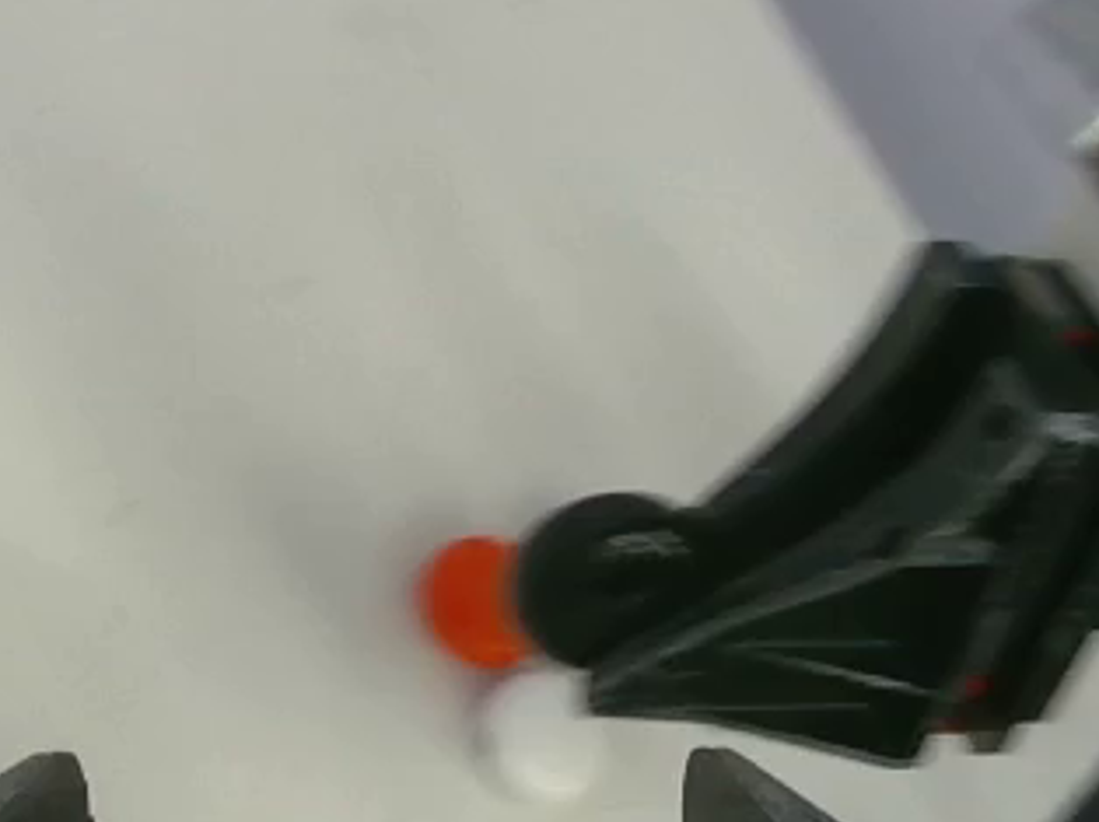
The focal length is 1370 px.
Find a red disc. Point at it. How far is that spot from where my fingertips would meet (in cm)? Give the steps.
Where the fingertips would meet: at (377, 779), depth ≈ 14.9 cm
Red disc: at (467, 578), depth ≈ 48.6 cm
Ahead = object depth - fingertip depth = 48.6 - 14.9 = 33.7 cm
Right of the fingertips ≈ 2.6 cm
Down from the fingertips ≈ -2.8 cm
Distance = sqrt(ahead^2 + right^2 + down^2) = sqrt(33.7^2 + 2.6^2 + (-2.8)^2) = 33.9 cm
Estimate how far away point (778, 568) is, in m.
0.303
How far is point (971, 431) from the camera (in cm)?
27.2
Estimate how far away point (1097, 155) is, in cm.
24.2
